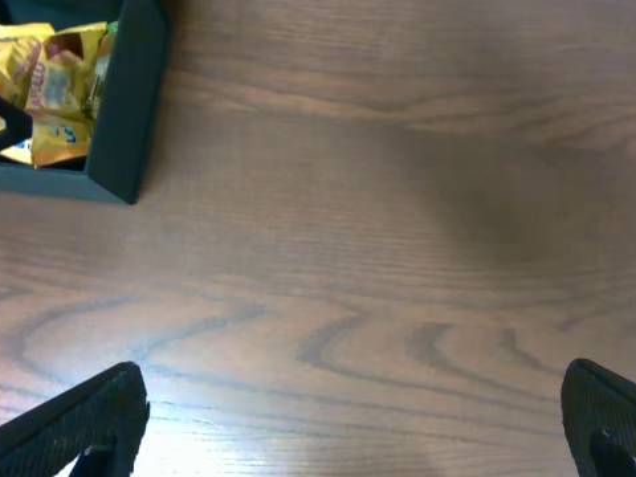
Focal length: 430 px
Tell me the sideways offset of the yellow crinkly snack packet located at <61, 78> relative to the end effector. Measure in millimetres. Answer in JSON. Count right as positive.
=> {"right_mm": -236}
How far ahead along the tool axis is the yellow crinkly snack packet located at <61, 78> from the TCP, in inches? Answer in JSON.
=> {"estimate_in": 11.7}
